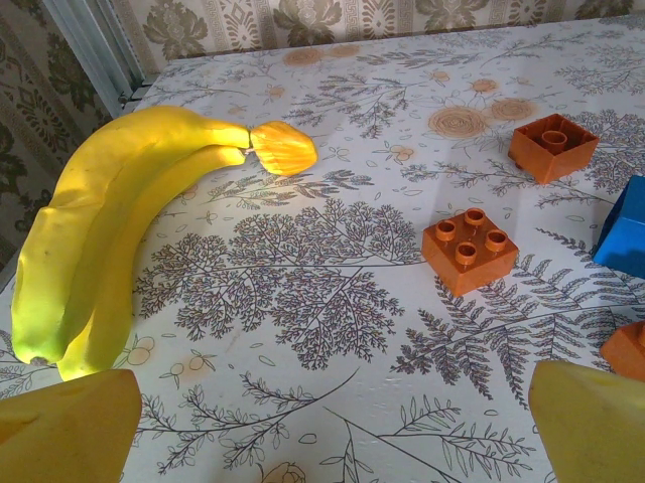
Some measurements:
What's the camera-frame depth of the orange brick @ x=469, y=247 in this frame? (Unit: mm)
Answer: Roughly 177 mm from the viewpoint.
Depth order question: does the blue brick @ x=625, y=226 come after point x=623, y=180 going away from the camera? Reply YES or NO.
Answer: NO
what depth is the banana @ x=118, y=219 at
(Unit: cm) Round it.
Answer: Depth: 20 cm.
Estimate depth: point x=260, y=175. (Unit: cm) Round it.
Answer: Close to 27 cm.
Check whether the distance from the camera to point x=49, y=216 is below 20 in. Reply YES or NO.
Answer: YES
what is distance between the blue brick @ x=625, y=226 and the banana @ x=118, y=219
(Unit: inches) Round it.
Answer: Around 9 in.
